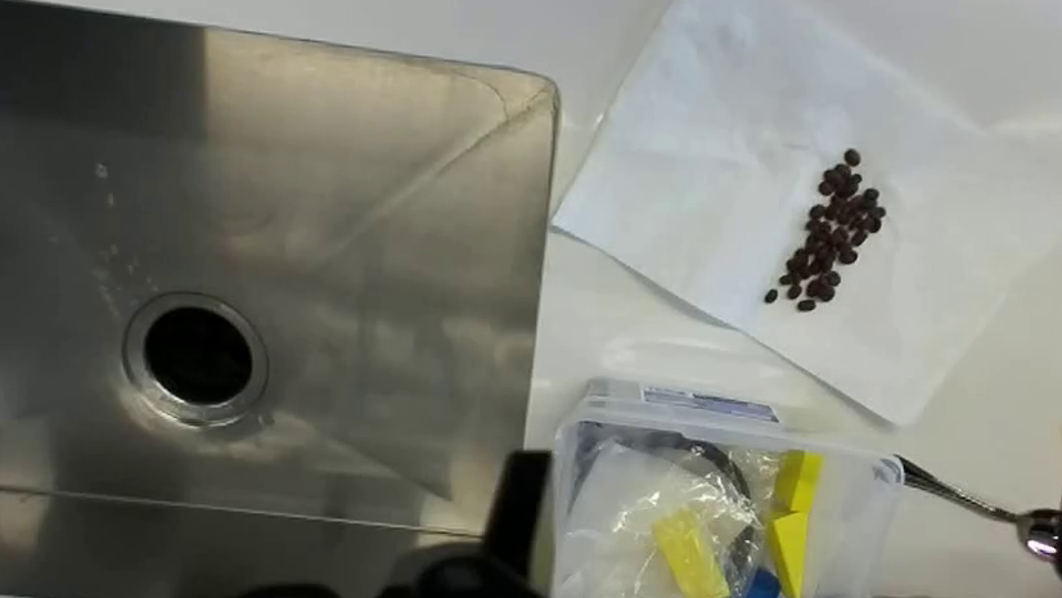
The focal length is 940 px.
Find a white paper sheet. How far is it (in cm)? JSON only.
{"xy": [683, 157], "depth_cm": 56.5}
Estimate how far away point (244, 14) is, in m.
0.522
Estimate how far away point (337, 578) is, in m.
0.670
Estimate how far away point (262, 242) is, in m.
0.577
